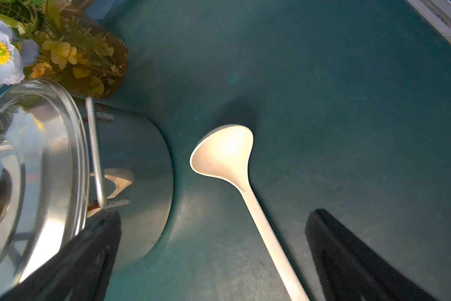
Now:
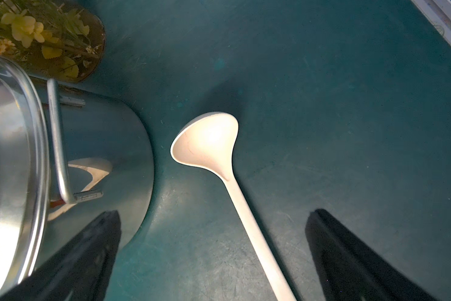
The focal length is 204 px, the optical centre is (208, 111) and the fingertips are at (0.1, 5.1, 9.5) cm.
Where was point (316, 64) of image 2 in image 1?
[328, 77]
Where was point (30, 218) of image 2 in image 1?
[71, 219]
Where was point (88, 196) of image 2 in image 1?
[118, 202]
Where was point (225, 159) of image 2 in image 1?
[241, 169]
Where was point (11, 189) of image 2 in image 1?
[58, 192]
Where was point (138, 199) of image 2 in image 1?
[159, 209]
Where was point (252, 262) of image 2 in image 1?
[270, 273]
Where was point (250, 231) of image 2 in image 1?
[267, 241]
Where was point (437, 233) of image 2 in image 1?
out of view
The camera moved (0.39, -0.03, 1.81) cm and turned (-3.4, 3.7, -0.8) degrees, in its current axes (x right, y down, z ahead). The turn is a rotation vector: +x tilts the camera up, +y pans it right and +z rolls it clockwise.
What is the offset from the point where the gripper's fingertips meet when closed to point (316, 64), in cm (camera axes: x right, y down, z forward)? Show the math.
Same point in image 1: (328, 77)
Lens distortion: small
Corrected for the turn = (328, 77) rotated by (3.4, -3.7, 0.8) degrees = (313, 67)
Disparity in x = 313 - 316 = -3 px, too small to triangulate
Estimated depth ≈ 27.3 cm
Right of the camera ≈ 14.5 cm
Down from the camera ≈ -5.9 cm
Offset = (right, down, depth) - fingertips = (14.5, -5.9, 27.3) - (0.1, 5.1, 9.5) = (14.4, -11.0, 17.8) cm
If I closed now, would that point be between the fingertips? no
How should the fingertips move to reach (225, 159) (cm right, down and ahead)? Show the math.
Same point in image 1: (241, 169)
Lens distortion: small
Corrected for the turn = (241, 169) rotated by (3.4, -3.7, 0.8) degrees = (227, 156)
Disparity in y = 156 - 159 = -3 px, too small to triangulate
Estimated depth ≈ 27.5 cm
Right of the camera ≈ 2.2 cm
Down from the camera ≈ 6.0 cm
Offset = (right, down, depth) - fingertips = (2.2, 6.0, 27.5) - (0.1, 5.1, 9.5) = (2.1, 0.9, 18.0) cm
If I closed now, would that point be between the fingertips? no
